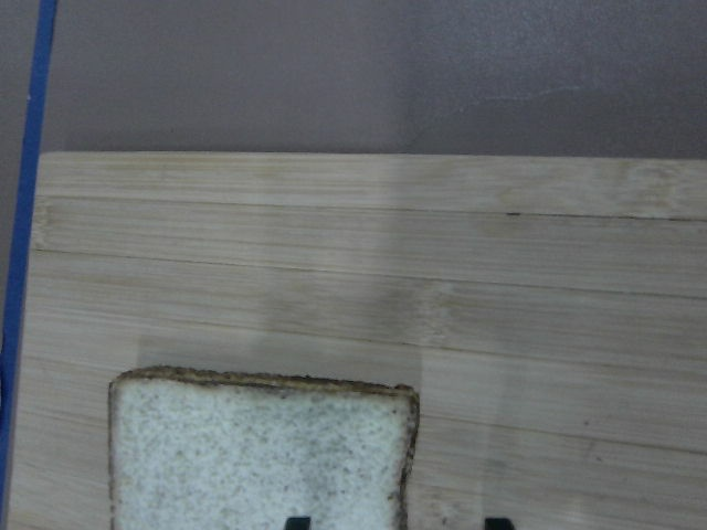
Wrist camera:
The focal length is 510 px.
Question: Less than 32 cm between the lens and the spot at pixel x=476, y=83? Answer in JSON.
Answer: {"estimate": true}

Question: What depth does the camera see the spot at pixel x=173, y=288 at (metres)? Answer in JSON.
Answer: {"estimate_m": 0.194}

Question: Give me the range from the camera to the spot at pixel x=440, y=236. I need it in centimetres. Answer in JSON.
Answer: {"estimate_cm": 16.9}

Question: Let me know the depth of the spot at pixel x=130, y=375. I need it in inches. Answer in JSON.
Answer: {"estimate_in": 7.0}

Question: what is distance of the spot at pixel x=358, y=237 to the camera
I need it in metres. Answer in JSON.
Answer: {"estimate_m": 0.176}

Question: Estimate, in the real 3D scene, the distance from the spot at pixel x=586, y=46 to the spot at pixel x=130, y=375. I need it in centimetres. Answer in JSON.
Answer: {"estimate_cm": 19.4}

